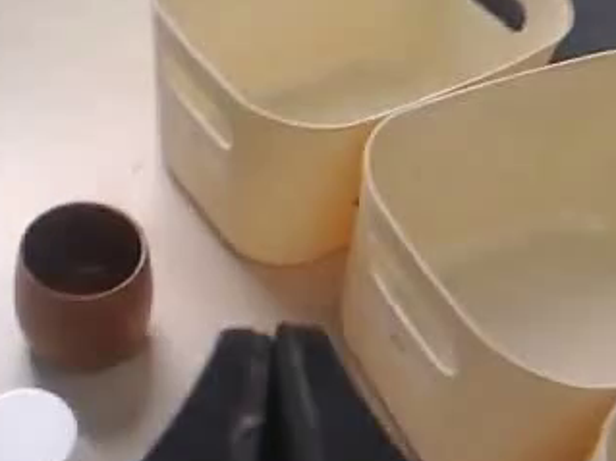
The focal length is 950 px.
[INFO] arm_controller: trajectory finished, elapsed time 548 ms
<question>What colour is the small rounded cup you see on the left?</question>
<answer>Reddish brown</answer>
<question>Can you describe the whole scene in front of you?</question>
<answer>Open cream-coloured bins with slots in their sides fill the top and right of the view, and they look empty. A rounded brown cup stands on the pale surface to the left, with a round white object partly in view below it. My dark gripper reaches in from the bottom edge.</answer>
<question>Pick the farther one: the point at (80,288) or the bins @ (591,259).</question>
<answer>The bins @ (591,259)</answer>
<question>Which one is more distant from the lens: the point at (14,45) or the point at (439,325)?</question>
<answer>The point at (14,45)</answer>
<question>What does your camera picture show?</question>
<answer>It shows cream-coloured plastic bins, a small brown cup and part of a round white object on a pale surface, with a dark gripper at the bottom edge.</answer>
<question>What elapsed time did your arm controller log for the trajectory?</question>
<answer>548 ms</answer>
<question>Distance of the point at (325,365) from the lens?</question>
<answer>10.6 cm</answer>
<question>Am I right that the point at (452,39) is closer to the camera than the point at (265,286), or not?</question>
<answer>No</answer>
